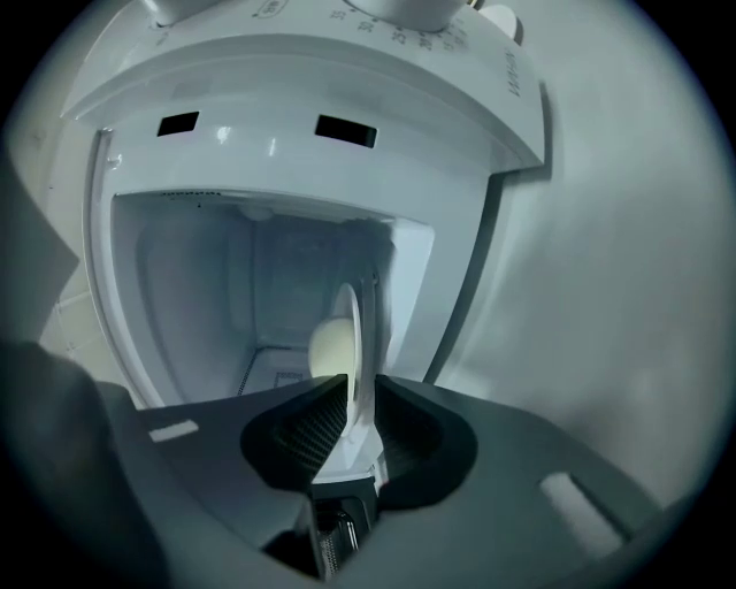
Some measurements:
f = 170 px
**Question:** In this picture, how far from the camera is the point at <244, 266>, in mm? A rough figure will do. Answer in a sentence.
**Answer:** The distance between the lens and the point at <244, 266> is 280 millimeters.

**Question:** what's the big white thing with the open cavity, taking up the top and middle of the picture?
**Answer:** looks like a microwave

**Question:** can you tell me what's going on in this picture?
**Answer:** a gripper is holding a white plate with a pale round item on it in front of an open white appliance that looks like a microwave.

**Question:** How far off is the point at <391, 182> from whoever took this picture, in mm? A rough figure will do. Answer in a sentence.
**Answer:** From the look of it, the point at <391, 182> is 69 millimeters from the camera.

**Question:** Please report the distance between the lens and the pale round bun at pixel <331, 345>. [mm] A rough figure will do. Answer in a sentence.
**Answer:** The depth of the pale round bun at pixel <331, 345> is 140 millimeters.

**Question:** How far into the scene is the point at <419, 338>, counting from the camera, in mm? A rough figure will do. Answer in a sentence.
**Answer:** Along the camera's viewing axis, the point at <419, 338> is 107 millimeters out.

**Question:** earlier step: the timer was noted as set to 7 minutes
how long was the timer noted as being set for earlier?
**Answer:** it was noted as set to 7 minutes.

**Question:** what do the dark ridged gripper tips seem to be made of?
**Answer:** they look like they're made of black rubber or soft plastic.

